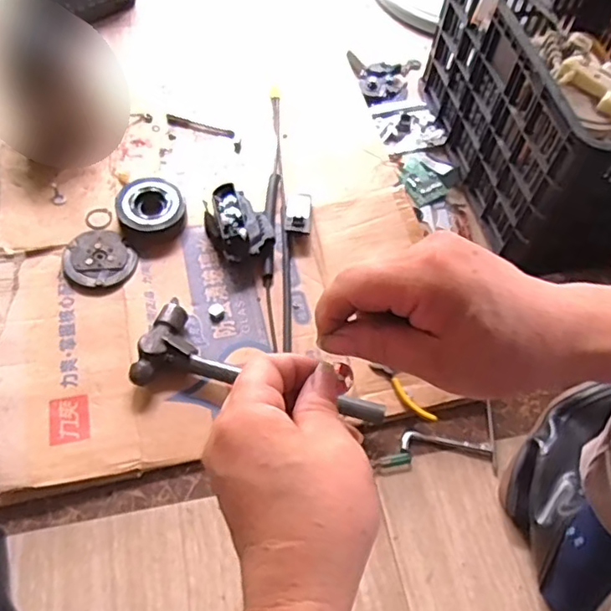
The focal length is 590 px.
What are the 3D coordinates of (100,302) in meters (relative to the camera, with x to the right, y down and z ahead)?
(-0.295, -0.004, 0.848)

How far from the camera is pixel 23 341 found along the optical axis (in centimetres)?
81.0

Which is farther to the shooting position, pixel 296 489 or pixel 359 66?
pixel 359 66

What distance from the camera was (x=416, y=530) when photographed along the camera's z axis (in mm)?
721

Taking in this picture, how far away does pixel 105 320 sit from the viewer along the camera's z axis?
0.835 metres

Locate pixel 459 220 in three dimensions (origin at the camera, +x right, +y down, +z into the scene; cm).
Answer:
(25.9, -14.3, 99.3)

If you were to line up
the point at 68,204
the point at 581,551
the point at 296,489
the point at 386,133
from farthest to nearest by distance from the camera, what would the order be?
the point at 386,133 > the point at 68,204 > the point at 581,551 > the point at 296,489

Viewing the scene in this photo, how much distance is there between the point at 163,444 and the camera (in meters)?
0.746

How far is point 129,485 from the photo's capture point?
0.729 meters

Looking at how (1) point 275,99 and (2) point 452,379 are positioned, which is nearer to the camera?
(2) point 452,379

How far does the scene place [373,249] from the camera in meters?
0.920

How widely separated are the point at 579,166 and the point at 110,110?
2.638 ft

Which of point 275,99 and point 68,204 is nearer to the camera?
point 68,204

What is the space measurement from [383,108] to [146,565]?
0.848 meters

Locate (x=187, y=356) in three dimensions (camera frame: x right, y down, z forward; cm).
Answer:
(-15.4, 6.7, 77.0)

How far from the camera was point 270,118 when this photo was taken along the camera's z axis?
107.0 centimetres

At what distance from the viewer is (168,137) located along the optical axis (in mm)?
1038

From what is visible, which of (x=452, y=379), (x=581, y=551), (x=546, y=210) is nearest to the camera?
(x=452, y=379)

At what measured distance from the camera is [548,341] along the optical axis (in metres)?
0.268

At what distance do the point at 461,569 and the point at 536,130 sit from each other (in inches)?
23.13

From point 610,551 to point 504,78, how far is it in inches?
25.19

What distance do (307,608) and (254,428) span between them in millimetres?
73

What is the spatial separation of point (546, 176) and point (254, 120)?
520 millimetres
